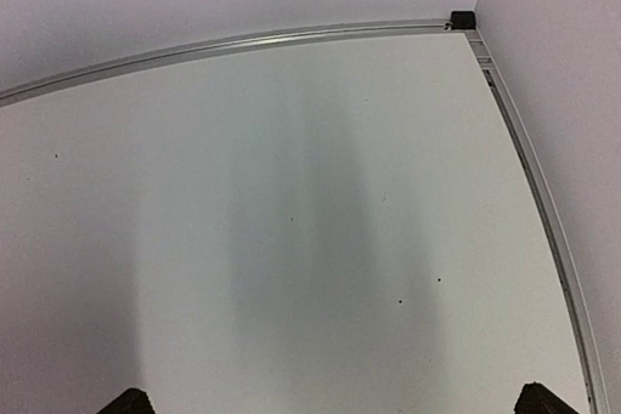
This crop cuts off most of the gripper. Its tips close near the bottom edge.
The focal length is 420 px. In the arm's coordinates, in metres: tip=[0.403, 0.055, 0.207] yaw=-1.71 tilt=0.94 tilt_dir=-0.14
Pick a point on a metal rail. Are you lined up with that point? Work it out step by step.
Metal rail: at (538, 192)
Where the gripper would land if it went straight down: (339, 406)
Offset right in the picture ≈ 0.191 m
Offset up in the picture ≈ 0.177 m
Picture right, in the arm's axes = (cos(yaw), sin(yaw)) = (cos(-1.71), sin(-1.71)) = (-0.139, -0.990)
Picture up, in the arm's axes = (-sin(yaw), cos(yaw)) = (0.990, -0.139)
Move = offset right × picture right + offset up × picture up = 0.191 × (-0.139, -0.990) + 0.177 × (0.990, -0.139) = (0.149, -0.214) m
Target = tip + move = (0.403, 0.055) + (0.149, -0.214) = (0.552, -0.159) m
Length of the move = √(0.149² + (-0.214)²) = 0.261 m
Lined up (within 0.02 m)? 0.261 ≥ 0.02, so no
